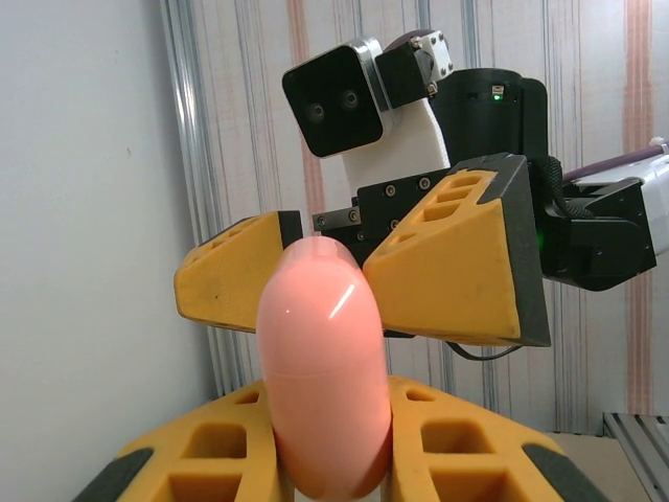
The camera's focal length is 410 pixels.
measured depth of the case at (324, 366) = 2.4 in
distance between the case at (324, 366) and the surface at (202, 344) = 37.6 in
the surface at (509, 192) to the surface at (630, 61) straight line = 27.0 in
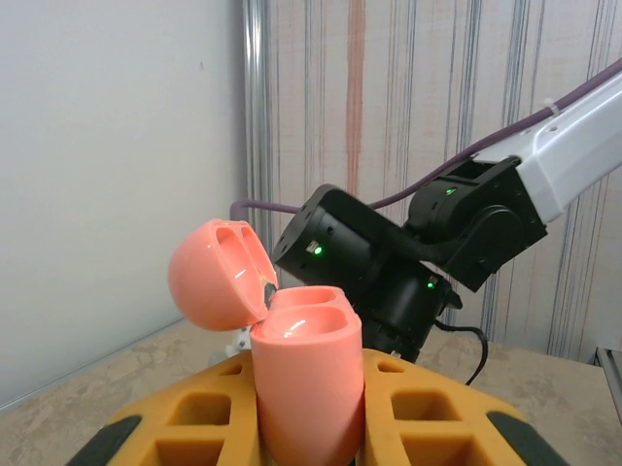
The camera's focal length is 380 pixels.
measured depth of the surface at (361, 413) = 2.7 in
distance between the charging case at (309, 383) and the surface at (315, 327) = 0.5 in
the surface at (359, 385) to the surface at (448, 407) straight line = 0.6 in
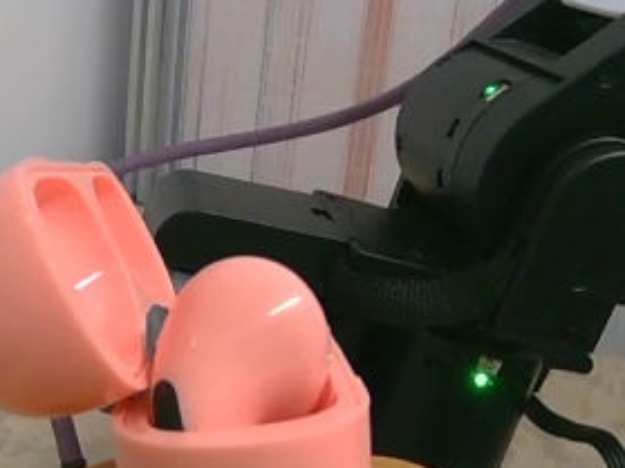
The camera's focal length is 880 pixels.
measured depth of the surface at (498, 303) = 9.0 in
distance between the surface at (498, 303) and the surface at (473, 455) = 2.1 in
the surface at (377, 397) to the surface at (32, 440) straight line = 13.0 in
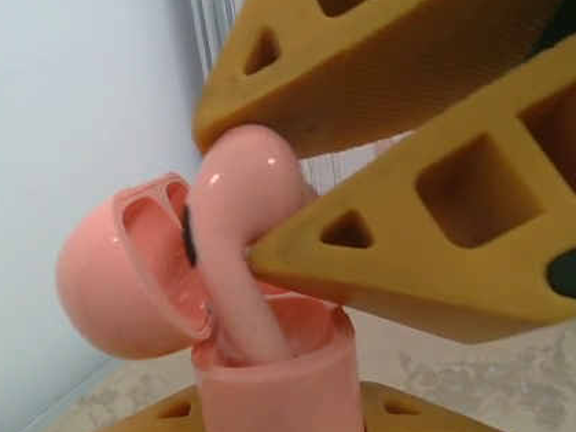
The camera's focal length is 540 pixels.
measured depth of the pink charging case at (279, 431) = 2.6 in
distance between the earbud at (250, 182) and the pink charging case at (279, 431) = 1.2 in
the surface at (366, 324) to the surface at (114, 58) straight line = 19.1 in
